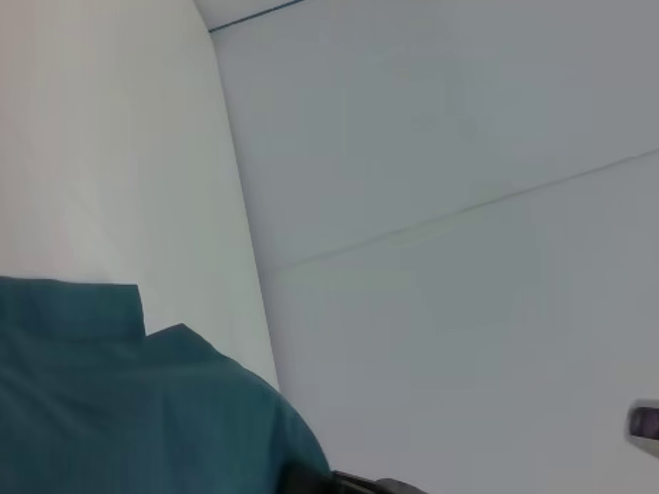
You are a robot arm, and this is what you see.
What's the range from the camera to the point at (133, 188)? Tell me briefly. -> Estimated at 0.607m.
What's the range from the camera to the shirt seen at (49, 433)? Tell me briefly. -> Estimated at 0.361m.
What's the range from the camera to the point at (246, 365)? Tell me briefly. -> Estimated at 0.800m.
